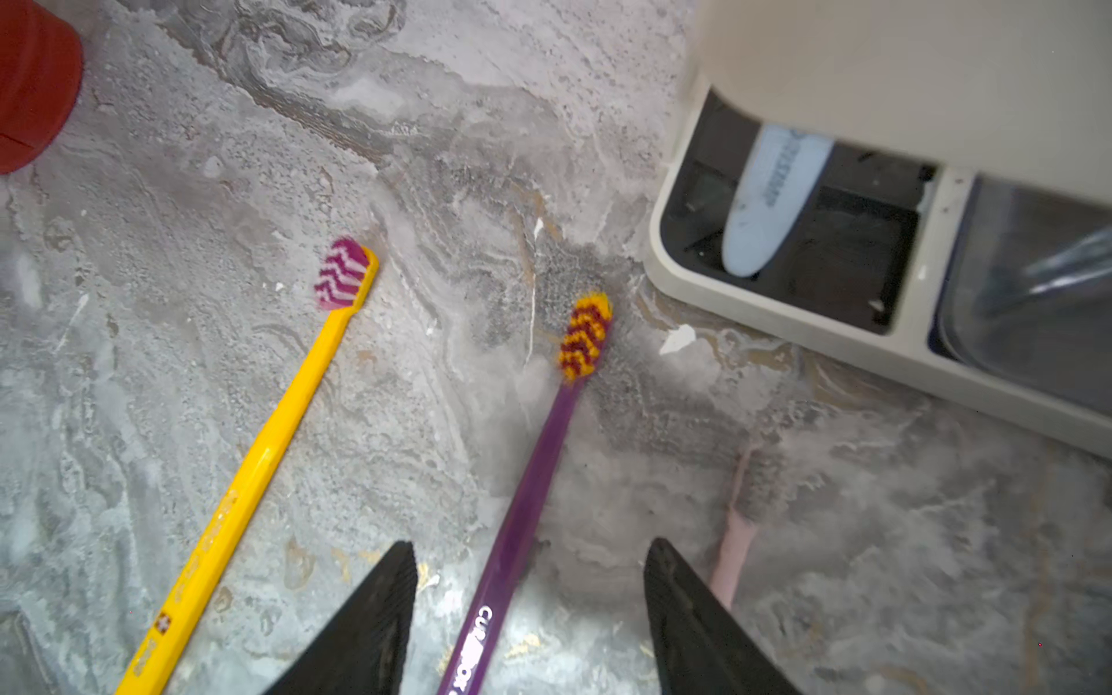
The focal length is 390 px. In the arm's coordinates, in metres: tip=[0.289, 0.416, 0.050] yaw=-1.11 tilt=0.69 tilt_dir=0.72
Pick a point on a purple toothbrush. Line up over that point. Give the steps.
Purple toothbrush: at (533, 476)
Where the gripper would land: (557, 529)
Gap right in the image ≈ -0.008 m
Gap up in the image ≈ 0.016 m
Image right, in the arm's axes = (cos(yaw), sin(yaw)) = (cos(-1.11), sin(-1.11)) = (0.445, -0.896)
Image up, in the arm's axes = (-sin(yaw), cos(yaw)) = (0.896, 0.445)
Move = gap right × image right + gap up × image up = -0.008 × (0.445, -0.896) + 0.016 × (0.896, 0.445) = (0.011, 0.014) m
New position = tip + move = (0.289, 0.416) + (0.011, 0.014) = (0.300, 0.430) m
Distance to move = √(0.011² + 0.014²) = 0.018 m
Already lined up (within 0.02 m)? 0.018 < 0.02, so yes
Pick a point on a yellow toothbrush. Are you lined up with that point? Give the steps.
Yellow toothbrush: at (259, 462)
Where the gripper would land: (557, 529)
Gap right in the image ≈ -0.111 m
Gap up in the image ≈ 0.018 m
Image right, in the arm's axes = (cos(yaw), sin(yaw)) = (cos(-1.11), sin(-1.11)) = (0.445, -0.896)
Image up, in the arm's axes = (-sin(yaw), cos(yaw)) = (0.896, 0.445)
Move = gap right × image right + gap up × image up = -0.111 × (0.445, -0.896) + 0.018 × (0.896, 0.445) = (-0.033, 0.107) m
New position = tip + move = (0.289, 0.416) + (-0.033, 0.107) = (0.256, 0.523) m
Distance to move = √((-0.033)² + 0.107²) = 0.112 m
Lined up (within 0.02 m)? 0.112 ≥ 0.02, so no
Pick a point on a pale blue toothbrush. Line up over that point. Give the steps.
Pale blue toothbrush: at (772, 199)
Where the gripper would land: (557, 529)
Gap right in the image ≈ 0.059 m
Gap up in the image ≈ 0.083 m
Image right, in the arm's axes = (cos(yaw), sin(yaw)) = (cos(-1.11), sin(-1.11)) = (0.445, -0.896)
Image up, in the arm's axes = (-sin(yaw), cos(yaw)) = (0.896, 0.445)
Move = gap right × image right + gap up × image up = 0.059 × (0.445, -0.896) + 0.083 × (0.896, 0.445) = (0.101, -0.016) m
New position = tip + move = (0.289, 0.416) + (0.101, -0.016) = (0.390, 0.400) m
Distance to move = √(0.101² + (-0.016)²) = 0.102 m
Already lined up (within 0.02 m)? 0.102 ≥ 0.02, so no
